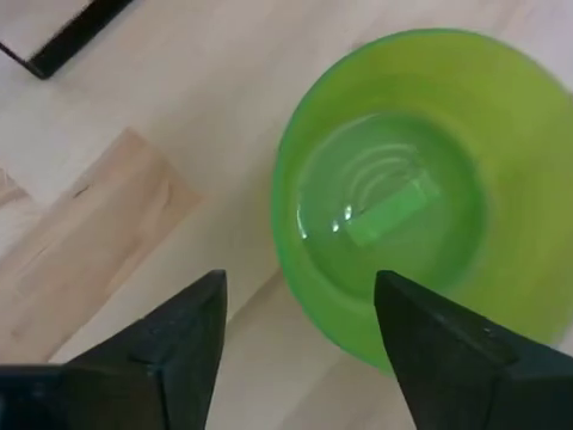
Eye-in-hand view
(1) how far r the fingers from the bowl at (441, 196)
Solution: Around 100 mm.
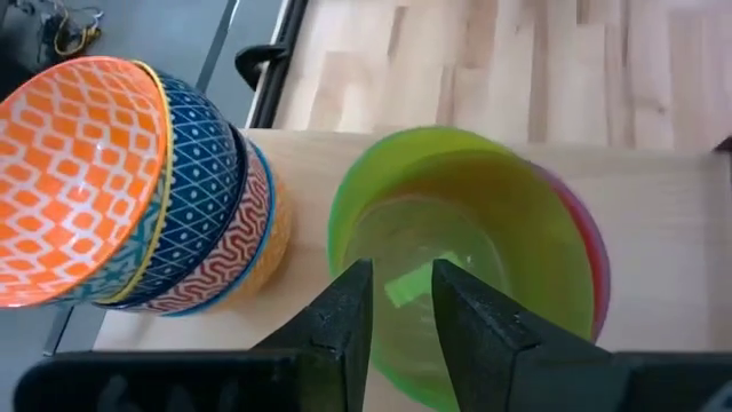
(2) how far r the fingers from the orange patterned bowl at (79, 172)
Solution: Around 209 mm.
